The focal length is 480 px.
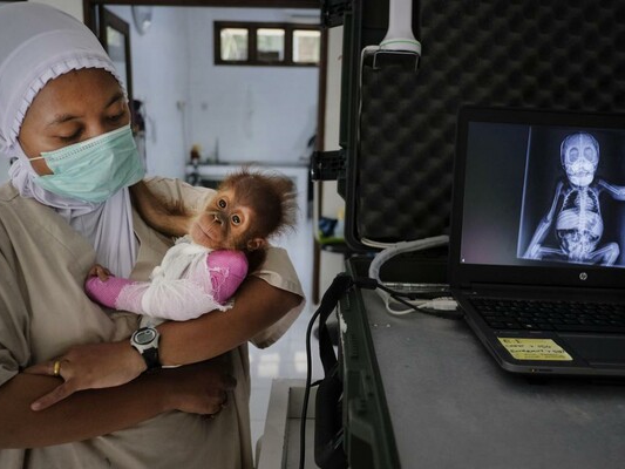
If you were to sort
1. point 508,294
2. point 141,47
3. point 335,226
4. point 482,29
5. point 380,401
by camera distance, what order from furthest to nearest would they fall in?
point 141,47
point 335,226
point 482,29
point 508,294
point 380,401

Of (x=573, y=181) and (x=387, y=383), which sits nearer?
(x=387, y=383)

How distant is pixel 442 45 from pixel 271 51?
17.6 feet

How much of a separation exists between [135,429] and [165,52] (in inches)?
196

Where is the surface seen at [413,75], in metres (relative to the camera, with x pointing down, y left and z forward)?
(-0.28, -0.18, 0.83)

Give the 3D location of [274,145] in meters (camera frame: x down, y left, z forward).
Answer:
(-1.19, 0.50, 6.42)

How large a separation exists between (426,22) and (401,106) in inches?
5.6

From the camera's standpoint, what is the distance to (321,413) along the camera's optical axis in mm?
550

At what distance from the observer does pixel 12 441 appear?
0.63 m

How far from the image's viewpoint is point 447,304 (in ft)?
2.20

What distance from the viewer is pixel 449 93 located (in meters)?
0.84

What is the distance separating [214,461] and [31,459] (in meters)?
0.29

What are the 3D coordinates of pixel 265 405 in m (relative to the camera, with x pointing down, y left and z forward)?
(0.80, 0.22, 2.26)

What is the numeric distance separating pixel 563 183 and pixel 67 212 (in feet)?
2.62

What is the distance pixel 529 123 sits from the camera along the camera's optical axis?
70 cm

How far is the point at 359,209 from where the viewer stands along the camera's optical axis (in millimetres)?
855

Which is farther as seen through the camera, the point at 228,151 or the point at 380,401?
the point at 228,151

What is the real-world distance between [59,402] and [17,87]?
0.46 meters

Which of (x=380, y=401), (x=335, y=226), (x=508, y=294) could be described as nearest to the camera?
(x=380, y=401)

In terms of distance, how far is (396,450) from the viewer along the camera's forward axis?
377 millimetres

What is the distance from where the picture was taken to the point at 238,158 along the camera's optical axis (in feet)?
21.1

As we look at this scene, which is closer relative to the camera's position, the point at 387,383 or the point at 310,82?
the point at 387,383

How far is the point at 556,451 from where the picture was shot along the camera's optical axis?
40 cm
